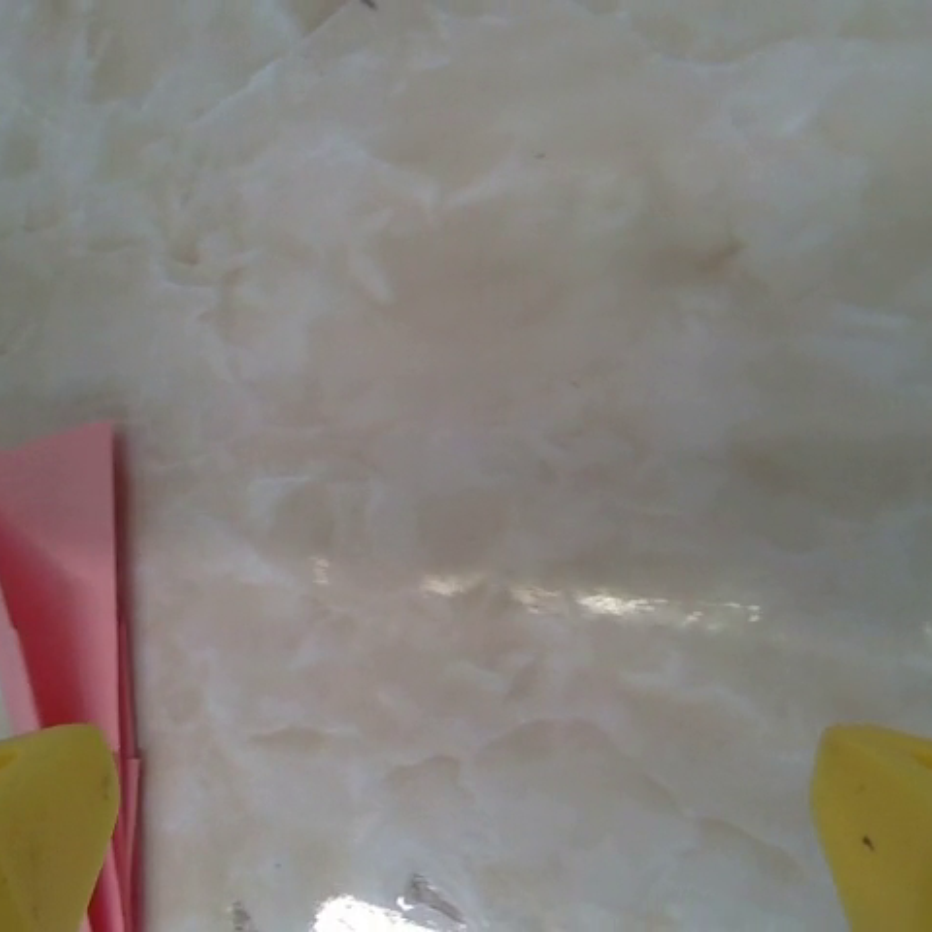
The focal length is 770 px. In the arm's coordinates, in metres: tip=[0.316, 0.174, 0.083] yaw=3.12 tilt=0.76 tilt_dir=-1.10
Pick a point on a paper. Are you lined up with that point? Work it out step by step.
Paper: at (35, 509)
Where the gripper would land, going straight down: (604, 708)
Offset right in the image ≈ -0.172 m
Offset up in the image ≈ 0.052 m
Image right, in the arm's axes = (cos(yaw), sin(yaw)) = (cos(3.12), sin(3.12)) = (-1.000, 0.022)
Image up, in the arm's axes = (-sin(yaw), cos(yaw)) = (-0.022, -1.000)
Move = offset right × image right + offset up × image up = -0.172 × (-1.000, 0.022) + 0.052 × (-0.022, -1.000) = (0.171, -0.056) m
Goal = tip + move = (0.316, 0.174) + (0.171, -0.056) = (0.487, 0.118) m
Distance to move = √(0.171² + (-0.056)²) = 0.180 m
Lined up (within 0.02 m)? 0.180 ≥ 0.02, so no
